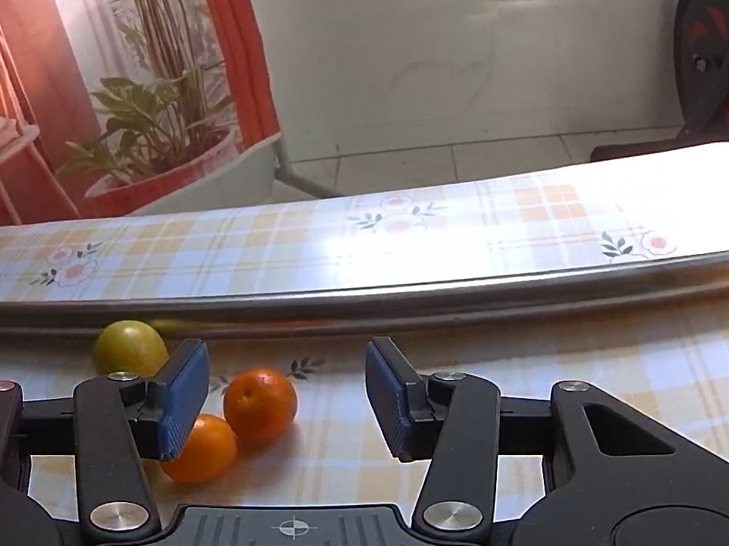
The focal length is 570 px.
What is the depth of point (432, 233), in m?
0.400
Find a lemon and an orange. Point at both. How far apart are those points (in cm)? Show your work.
Lemon: pixel (130, 346), depth ≈ 31.2 cm
Orange: pixel (260, 397), depth ≈ 27.3 cm
Gap in the image plane ≈ 7.9 cm
Depth gap = 31.2 - 27.3 = 3.9 cm
Straight-line distance = sqrt(gap in the image plane^2 + depth gap^2) = sqrt(7.9^2 + 3.9^2) = 8.8 cm
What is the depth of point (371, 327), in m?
0.320
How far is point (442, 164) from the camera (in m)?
1.402
